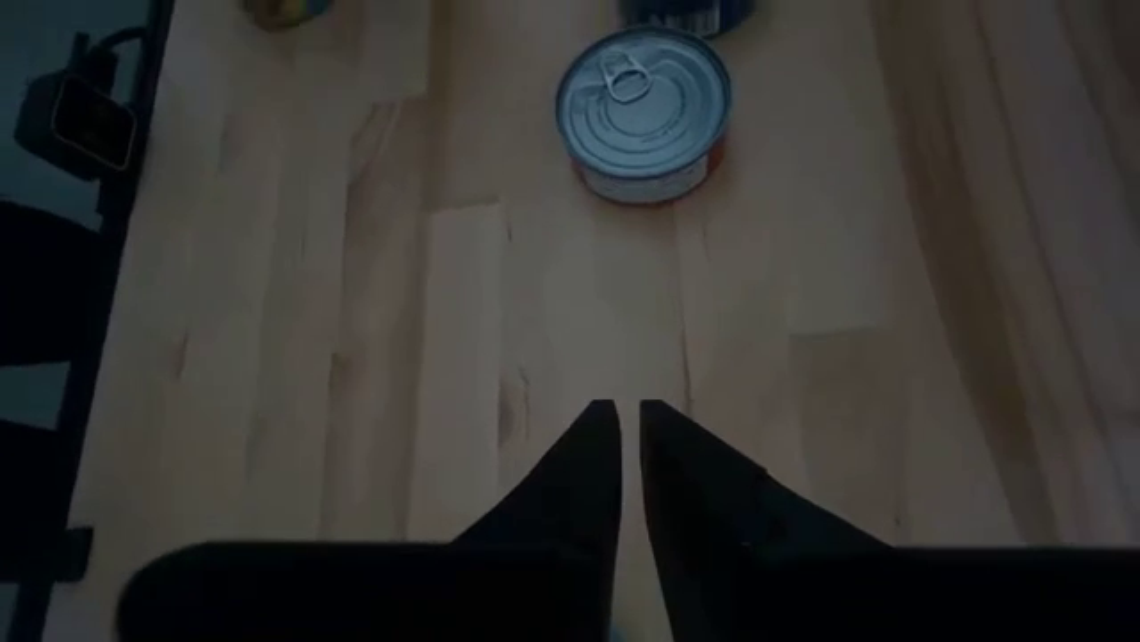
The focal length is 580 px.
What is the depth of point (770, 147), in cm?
29.6
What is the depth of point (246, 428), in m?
0.305
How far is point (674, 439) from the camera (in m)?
0.085
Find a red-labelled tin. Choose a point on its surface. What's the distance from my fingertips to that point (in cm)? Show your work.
Where the fingertips would meet: at (628, 422), depth ≈ 10.9 cm
Red-labelled tin: at (643, 109), depth ≈ 28.0 cm
Ahead = object depth − fingertip depth = 28.0 − 10.9 = 17.1 cm
Right of the fingertips ≈ 2.4 cm
Down from the fingertips ≈ -12.2 cm
Distance = √(ahead² + right² + down²) = √(17.1² + 2.4² + (-12.2)²) = 21.1 cm
